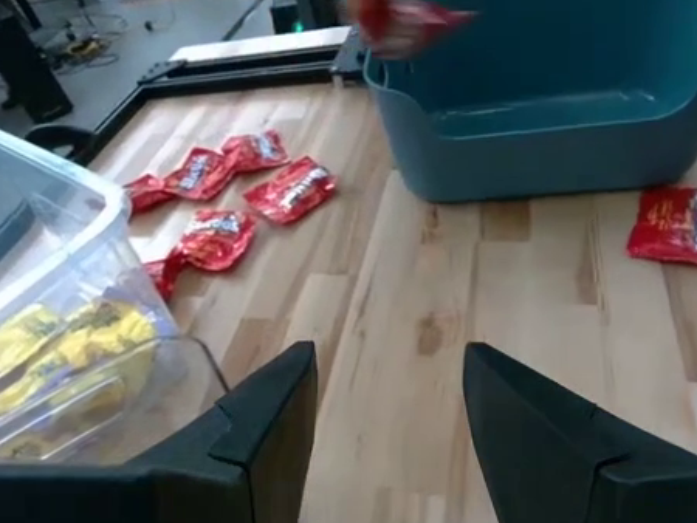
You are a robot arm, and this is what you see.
Determine whether the yellow tub at (24, 325) or the red packet at (688, 229) is closer to the gripper's fingertip.
[A] the yellow tub [B] the red packet
=> A
